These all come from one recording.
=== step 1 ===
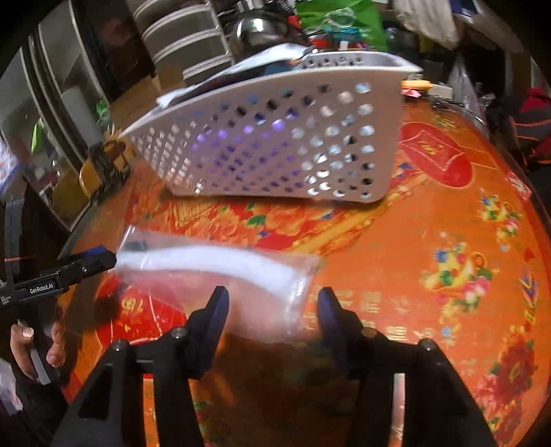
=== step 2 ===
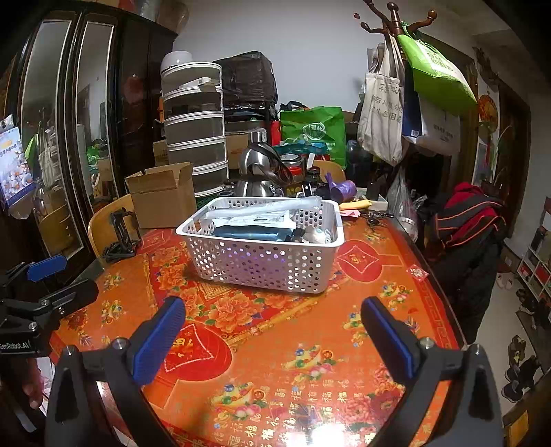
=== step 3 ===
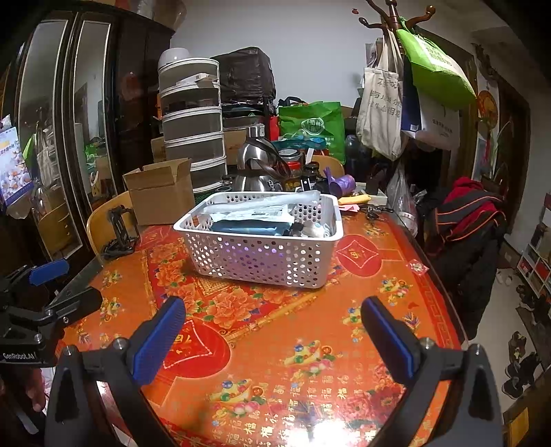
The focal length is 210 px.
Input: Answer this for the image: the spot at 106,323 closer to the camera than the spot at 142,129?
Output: yep
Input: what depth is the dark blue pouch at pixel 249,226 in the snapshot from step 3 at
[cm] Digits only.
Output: 36.0
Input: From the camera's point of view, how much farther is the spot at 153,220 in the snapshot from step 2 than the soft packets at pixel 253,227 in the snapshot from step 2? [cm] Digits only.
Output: 28.2
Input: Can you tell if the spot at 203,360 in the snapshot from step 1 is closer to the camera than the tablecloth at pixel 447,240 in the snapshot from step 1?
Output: yep
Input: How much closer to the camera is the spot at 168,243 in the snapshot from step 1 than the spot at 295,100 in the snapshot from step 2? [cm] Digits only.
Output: 103.9
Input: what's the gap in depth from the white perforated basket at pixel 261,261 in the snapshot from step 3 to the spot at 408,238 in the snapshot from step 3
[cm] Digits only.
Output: 16.9
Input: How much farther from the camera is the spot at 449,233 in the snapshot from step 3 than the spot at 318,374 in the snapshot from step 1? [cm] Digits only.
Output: 47.3
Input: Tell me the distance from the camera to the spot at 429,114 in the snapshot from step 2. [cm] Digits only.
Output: 52.4
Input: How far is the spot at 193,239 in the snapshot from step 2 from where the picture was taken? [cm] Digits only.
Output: 36.0
